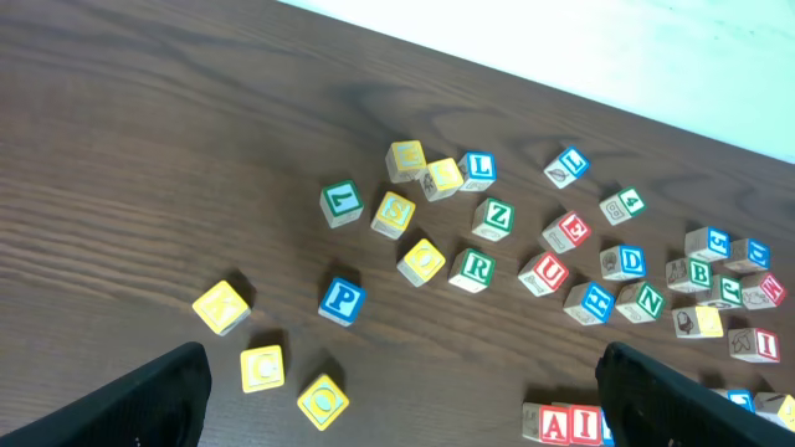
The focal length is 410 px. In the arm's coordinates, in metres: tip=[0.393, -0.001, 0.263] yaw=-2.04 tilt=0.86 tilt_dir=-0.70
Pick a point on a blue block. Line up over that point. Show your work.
Blue block: at (343, 299)
Spot straight below the gripper: (312, 375)
Error right in the picture: about 0.018 m
Error up in the picture: about 0.060 m
Picture right, in the arm's axes = (cos(yaw), sin(yaw)) = (cos(-2.04), sin(-2.04)) = (-0.452, -0.892)
Picture up, in the arm's axes = (-sin(yaw), cos(yaw)) = (0.892, -0.452)
Move = error right * picture right + error up * picture up = 0.018 * (-0.452, -0.892) + 0.060 * (0.892, -0.452) = (0.045, -0.043) m
Goal = tip + move = (0.393, -0.001) + (0.045, -0.043) = (0.438, -0.044) m
Distance to move = sqrt(0.045^2 + (-0.043)^2) = 0.062 m
Lined up before the move (within 0.02 m)? 0.062 >= 0.02, so no
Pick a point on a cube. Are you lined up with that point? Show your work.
Cube: at (324, 401)
Spot straight below the gripper: (312, 375)
Error right in the picture: about 0.008 m
Error up in the picture: about -0.018 m
Picture right, in the arm's axes = (cos(yaw), sin(yaw)) = (cos(-2.04), sin(-2.04)) = (-0.452, -0.892)
Picture up, in the arm's axes = (-sin(yaw), cos(yaw)) = (0.892, -0.452)
Move = error right * picture right + error up * picture up = 0.008 * (-0.452, -0.892) + (-0.018) * (0.892, -0.452) = (-0.020, 0.001) m
Goal = tip + move = (0.393, -0.001) + (-0.020, 0.001) = (0.373, 0.000) m
Distance to move = sqrt((-0.020)^2 + 0.001^2) = 0.02002 m
Lined up (within 0.02 m)? 0.02002 >= 0.02, so no
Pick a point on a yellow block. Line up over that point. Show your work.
Yellow block: at (261, 360)
Spot straight below the gripper: (312, 375)
Error right in the picture: about -0.041 m
Error up in the picture: about 0.011 m
Picture right, in the arm's axes = (cos(yaw), sin(yaw)) = (cos(-2.04), sin(-2.04)) = (-0.452, -0.892)
Picture up, in the arm's axes = (-sin(yaw), cos(yaw)) = (0.892, -0.452)
Move = error right * picture right + error up * picture up = -0.041 * (-0.452, -0.892) + 0.011 * (0.892, -0.452) = (0.028, 0.032) m
Goal = tip + move = (0.393, -0.001) + (0.028, 0.032) = (0.421, 0.031) m
Distance to move = sqrt(0.028^2 + 0.032^2) = 0.043 m
Lined up before the move (within 0.02 m)? 0.043 >= 0.02, so no
